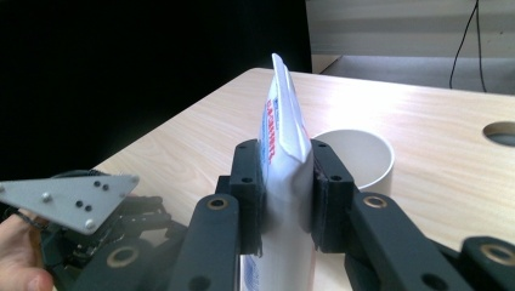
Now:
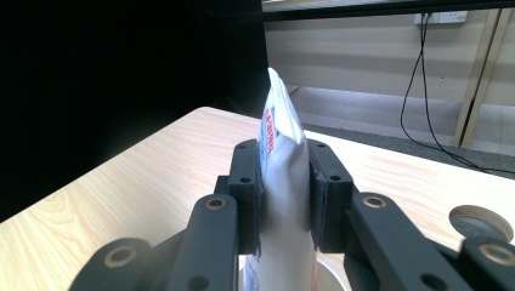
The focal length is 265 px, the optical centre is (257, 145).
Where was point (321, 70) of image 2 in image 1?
[363, 37]
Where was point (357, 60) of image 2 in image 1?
[403, 22]
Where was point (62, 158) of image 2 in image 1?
[134, 123]
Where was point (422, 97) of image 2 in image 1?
[475, 57]
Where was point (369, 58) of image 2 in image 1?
[416, 20]
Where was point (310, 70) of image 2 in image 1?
[352, 38]
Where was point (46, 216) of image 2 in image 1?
[143, 152]
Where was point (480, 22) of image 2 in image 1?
out of view
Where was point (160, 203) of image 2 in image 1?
[231, 138]
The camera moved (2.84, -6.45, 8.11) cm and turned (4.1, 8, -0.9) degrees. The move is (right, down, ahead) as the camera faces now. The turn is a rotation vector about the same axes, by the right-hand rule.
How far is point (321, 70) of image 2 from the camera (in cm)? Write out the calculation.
Match in image 1: (363, 37)
Lens distortion: small
With the camera's turn undone = (363, 37) rotated by (-4.1, -8, 0.9) degrees = (321, 64)
Shift in y = 64 - 70 = -6 px, too small to triangulate
Depth: about 149.0 cm
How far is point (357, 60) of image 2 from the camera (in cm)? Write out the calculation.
Match in image 1: (403, 22)
Lens distortion: small
With the camera's turn undone = (403, 22) rotated by (-4.1, -8, 0.9) degrees = (356, 53)
Shift in y = 53 - 60 = -7 px, too small to triangulate
Depth: about 133.7 cm
